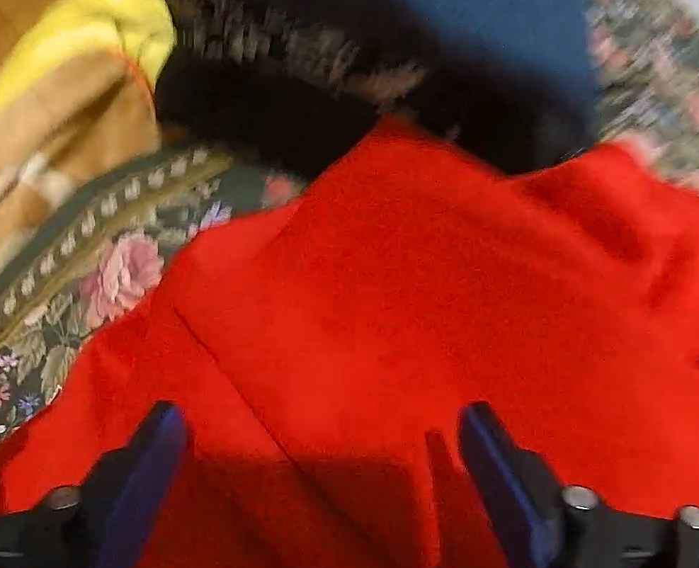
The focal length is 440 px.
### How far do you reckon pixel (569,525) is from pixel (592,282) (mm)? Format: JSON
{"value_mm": 112}

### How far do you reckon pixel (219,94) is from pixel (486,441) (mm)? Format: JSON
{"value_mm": 275}

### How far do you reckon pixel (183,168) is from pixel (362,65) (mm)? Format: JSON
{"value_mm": 135}

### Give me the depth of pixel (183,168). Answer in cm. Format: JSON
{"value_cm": 26.6}

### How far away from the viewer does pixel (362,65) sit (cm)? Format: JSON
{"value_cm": 21.1}

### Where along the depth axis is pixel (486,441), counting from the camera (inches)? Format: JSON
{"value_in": 3.7}

